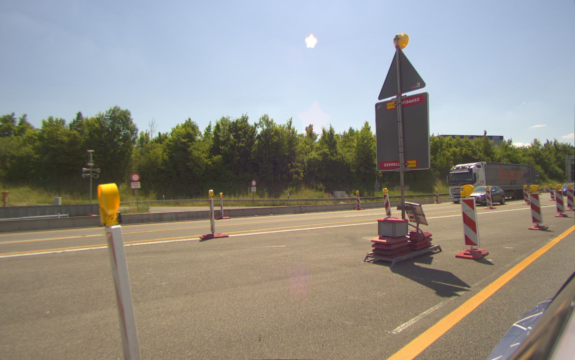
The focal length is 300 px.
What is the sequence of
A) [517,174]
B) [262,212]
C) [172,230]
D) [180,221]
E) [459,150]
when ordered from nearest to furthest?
[172,230] < [180,221] < [262,212] < [517,174] < [459,150]

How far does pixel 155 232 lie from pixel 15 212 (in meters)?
17.3

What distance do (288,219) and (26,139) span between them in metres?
42.5

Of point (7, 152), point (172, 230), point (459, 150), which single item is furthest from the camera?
point (459, 150)

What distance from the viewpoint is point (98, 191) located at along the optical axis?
36596 mm

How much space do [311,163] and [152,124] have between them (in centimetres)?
2370

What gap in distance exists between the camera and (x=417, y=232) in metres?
9.89

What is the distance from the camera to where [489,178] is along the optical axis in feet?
98.7

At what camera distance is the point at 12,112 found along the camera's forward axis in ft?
142

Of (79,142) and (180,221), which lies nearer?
(180,221)

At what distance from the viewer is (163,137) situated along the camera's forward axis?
4991 centimetres

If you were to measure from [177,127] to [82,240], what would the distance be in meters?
37.7

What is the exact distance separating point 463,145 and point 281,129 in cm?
4114

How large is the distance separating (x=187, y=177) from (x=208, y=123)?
44.7ft

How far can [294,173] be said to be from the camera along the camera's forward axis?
40.6 m

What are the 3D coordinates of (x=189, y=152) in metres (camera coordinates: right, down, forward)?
(-13.04, -3.25, 41.28)

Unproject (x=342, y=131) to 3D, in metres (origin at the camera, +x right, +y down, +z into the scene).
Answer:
(10.18, -7.52, 51.30)

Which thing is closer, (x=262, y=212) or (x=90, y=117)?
(x=262, y=212)

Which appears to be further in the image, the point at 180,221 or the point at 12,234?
the point at 180,221

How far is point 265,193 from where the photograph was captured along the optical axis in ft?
126

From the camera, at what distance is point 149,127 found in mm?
42681

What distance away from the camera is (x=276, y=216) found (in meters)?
18.2

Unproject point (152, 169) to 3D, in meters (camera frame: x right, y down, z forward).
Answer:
(-18.14, -0.97, 41.00)
